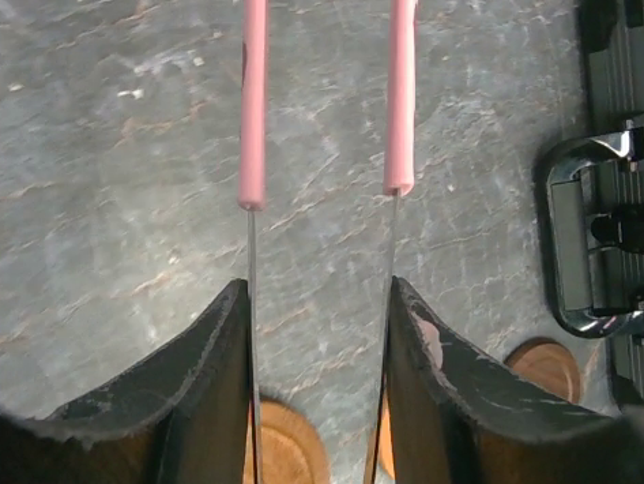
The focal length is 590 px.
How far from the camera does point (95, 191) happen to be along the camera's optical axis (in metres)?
0.25

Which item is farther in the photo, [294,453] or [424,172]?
[424,172]

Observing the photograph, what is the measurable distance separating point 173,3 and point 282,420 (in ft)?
0.67

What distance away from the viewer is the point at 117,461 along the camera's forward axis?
0.162 ft

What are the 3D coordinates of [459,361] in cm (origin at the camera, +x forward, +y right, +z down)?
(9.4, 2.2, 1.9)

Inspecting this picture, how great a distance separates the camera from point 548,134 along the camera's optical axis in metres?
0.39

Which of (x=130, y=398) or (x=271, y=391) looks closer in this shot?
(x=130, y=398)

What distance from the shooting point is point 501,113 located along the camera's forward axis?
1.185ft

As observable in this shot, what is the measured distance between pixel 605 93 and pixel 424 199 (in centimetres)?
15.0

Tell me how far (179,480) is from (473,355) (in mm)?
51

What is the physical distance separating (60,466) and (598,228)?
413 millimetres

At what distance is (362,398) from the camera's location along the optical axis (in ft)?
1.10

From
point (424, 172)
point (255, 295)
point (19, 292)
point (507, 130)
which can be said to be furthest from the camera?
point (507, 130)

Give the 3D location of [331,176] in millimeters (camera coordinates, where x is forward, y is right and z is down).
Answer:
(306, 5, -34)

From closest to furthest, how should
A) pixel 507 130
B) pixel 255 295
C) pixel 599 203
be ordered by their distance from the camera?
pixel 255 295
pixel 507 130
pixel 599 203

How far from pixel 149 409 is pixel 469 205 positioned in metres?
0.31

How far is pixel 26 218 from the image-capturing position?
0.777 feet

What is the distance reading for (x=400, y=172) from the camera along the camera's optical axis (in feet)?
0.45

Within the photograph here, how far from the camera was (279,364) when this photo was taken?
306 millimetres

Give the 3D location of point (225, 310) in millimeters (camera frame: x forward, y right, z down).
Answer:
(119, -19, 14)

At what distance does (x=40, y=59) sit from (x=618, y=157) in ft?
1.07

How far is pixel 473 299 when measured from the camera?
1.215 feet

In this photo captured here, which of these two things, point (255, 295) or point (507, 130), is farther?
point (507, 130)
